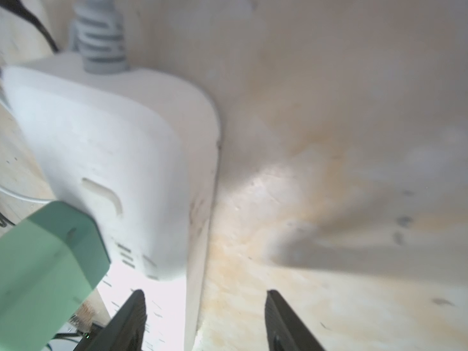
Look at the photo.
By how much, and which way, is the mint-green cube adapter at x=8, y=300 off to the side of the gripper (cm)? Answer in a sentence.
The horizontal offset in the image from the tool tip to the mint-green cube adapter at x=8, y=300 is 6.7 cm to the left.
